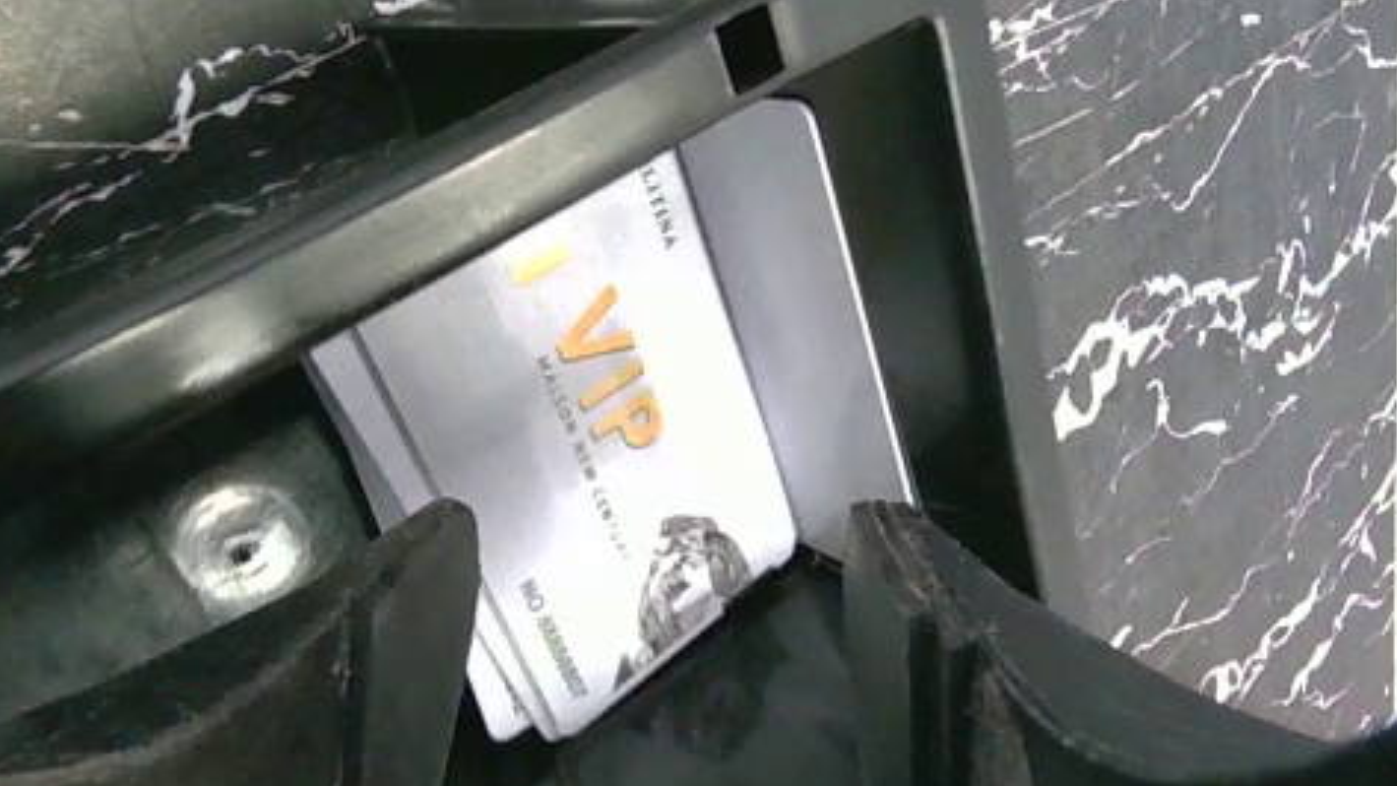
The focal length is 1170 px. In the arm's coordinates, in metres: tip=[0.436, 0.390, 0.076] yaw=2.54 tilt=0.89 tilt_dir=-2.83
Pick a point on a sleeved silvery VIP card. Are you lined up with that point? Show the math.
Sleeved silvery VIP card: pixel (559, 388)
Where the gripper would land, going straight down: (542, 464)
Offset right in the picture: about 0.003 m
Offset up in the picture: about 0.012 m
Picture right, in the arm's axes = (cos(yaw), sin(yaw)) = (cos(2.54), sin(2.54)) = (-0.824, 0.566)
Picture up, in the arm's axes = (-sin(yaw), cos(yaw)) = (-0.566, -0.824)
Move = offset right * picture right + offset up * picture up = 0.003 * (-0.824, 0.566) + 0.012 * (-0.566, -0.824) = (-0.009, -0.008) m
Goal = tip + move = (0.436, 0.390) + (-0.009, -0.008) = (0.427, 0.382) m
Distance to move = sqrt((-0.009)^2 + (-0.008)^2) = 0.012 m
Lined up (within 0.02 m)? 0.012 < 0.02, so yes
